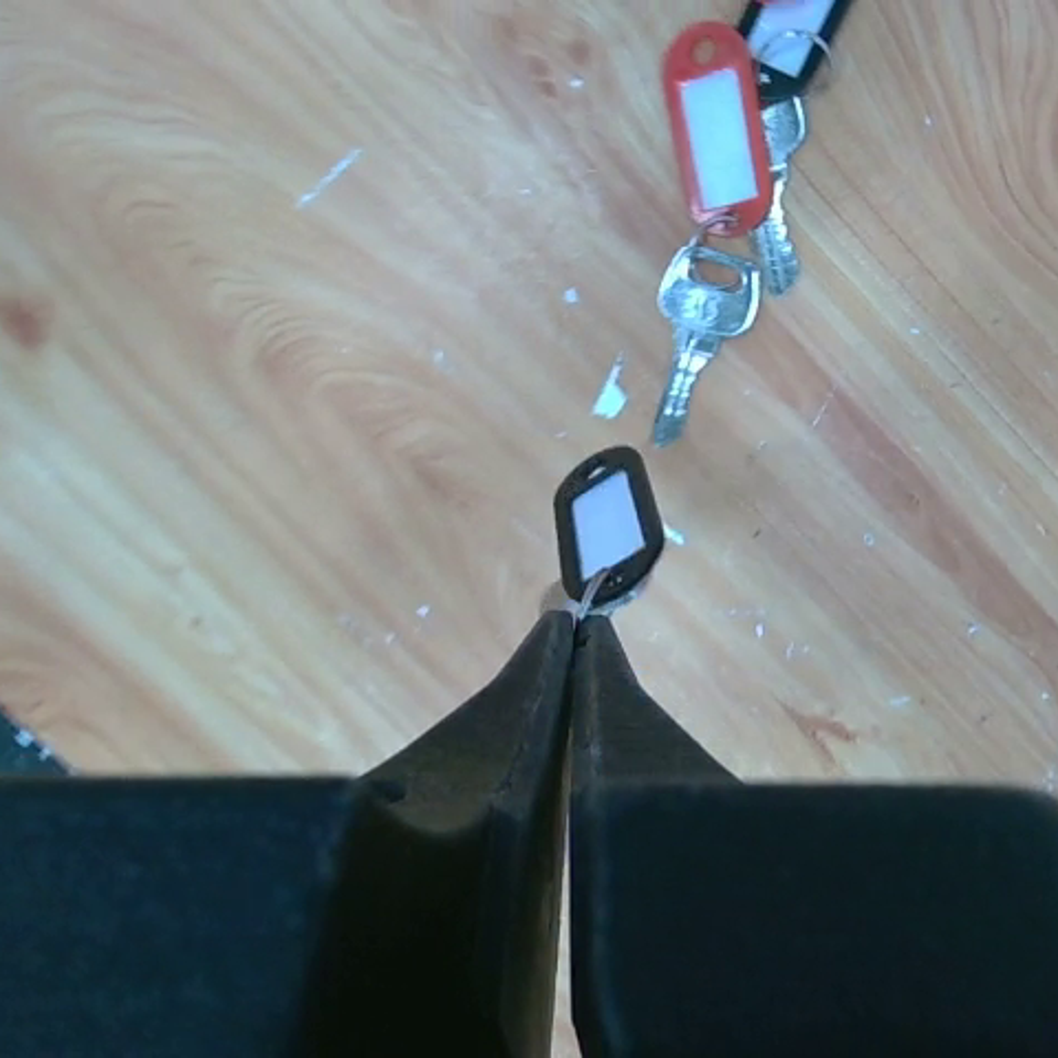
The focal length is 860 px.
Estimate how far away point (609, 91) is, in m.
0.211
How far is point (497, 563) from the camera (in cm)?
25.1
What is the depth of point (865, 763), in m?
0.256
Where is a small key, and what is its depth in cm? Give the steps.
Pixel: (710, 314)
Edges: (659, 446), (723, 253)
Span in pixels = sqrt((723 - 659)^2 + (446 - 253)^2) = 203 px
Real span: about 5.3 cm
Depth = focal length * real span / span in pixels = 860 * 5.3 / 203 = 22.5 cm
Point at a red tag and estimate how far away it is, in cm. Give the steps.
Pixel: (710, 78)
Edges: (672, 136), (759, 122)
Span in pixels = sqrt((759 - 672)^2 + (136 - 122)^2) = 88 px
Real span: about 2.1 cm
Depth = focal length * real span / span in pixels = 860 * 2.1 / 88 = 20.5 cm
